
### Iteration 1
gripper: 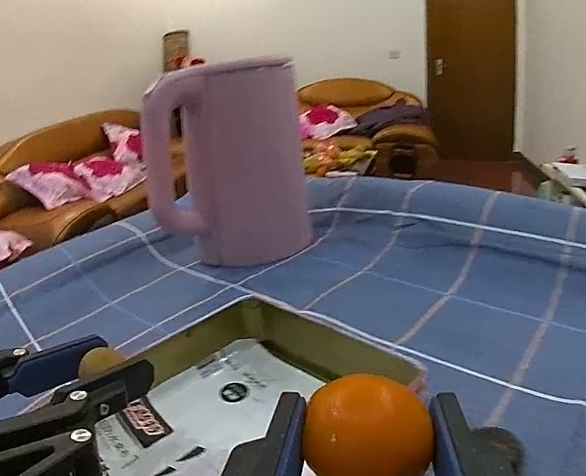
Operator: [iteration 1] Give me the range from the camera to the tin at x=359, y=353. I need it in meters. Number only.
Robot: 0.25

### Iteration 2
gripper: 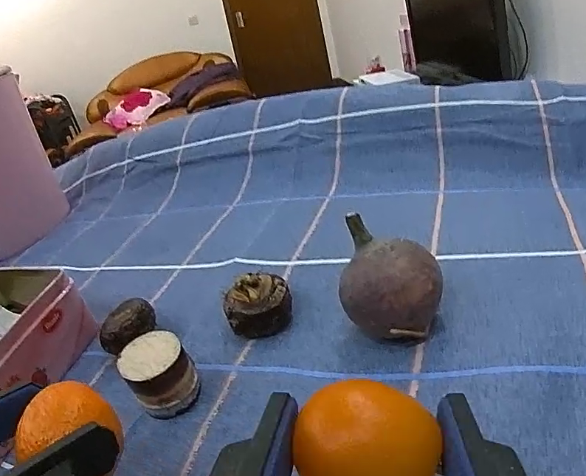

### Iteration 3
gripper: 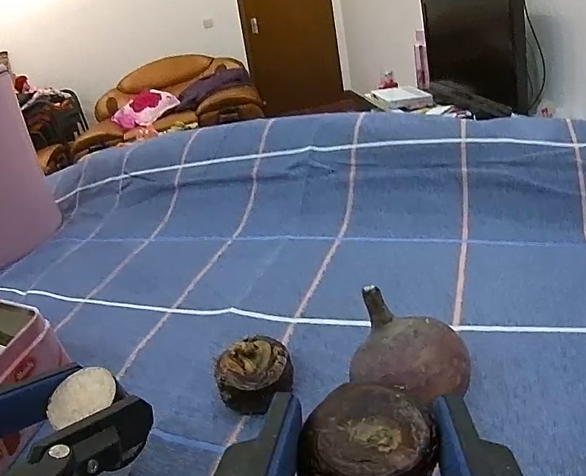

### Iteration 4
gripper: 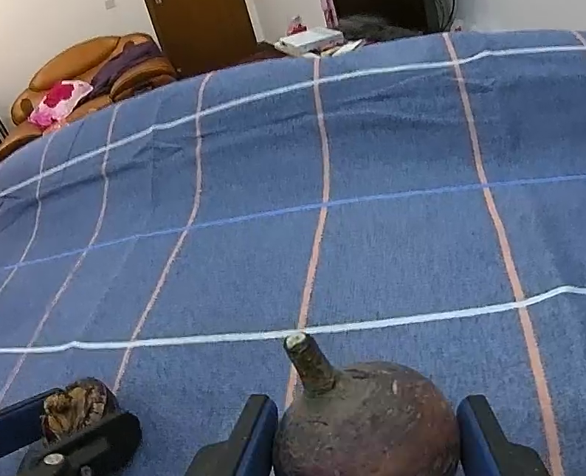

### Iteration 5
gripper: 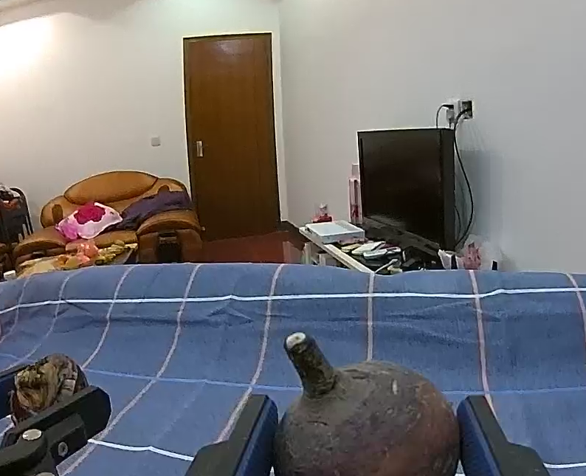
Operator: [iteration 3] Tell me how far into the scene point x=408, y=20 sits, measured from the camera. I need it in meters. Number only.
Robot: 2.53
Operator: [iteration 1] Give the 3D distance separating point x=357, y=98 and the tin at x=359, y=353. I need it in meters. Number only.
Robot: 3.90
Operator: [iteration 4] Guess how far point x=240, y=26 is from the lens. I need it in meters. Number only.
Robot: 4.10
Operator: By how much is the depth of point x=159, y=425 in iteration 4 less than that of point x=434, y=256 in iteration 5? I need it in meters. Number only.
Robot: 1.41
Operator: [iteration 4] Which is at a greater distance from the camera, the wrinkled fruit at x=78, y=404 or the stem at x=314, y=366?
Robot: wrinkled fruit
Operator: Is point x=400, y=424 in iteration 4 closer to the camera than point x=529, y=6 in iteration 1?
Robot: yes
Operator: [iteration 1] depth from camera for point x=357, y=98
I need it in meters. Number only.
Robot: 3.89
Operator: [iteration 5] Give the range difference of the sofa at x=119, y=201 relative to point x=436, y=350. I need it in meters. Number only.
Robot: 3.45
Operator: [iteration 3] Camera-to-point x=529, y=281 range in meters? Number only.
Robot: 0.24
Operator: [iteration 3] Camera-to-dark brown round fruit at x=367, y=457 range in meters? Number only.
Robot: 0.10
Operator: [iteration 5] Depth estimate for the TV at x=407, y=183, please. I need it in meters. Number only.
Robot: 1.78
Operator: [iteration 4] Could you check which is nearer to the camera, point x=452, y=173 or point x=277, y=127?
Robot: point x=452, y=173
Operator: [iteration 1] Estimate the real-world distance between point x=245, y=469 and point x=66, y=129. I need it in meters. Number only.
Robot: 3.21
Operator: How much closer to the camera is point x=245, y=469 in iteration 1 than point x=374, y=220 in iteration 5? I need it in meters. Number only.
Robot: 2.06
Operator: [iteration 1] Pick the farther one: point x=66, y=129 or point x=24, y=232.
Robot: point x=66, y=129
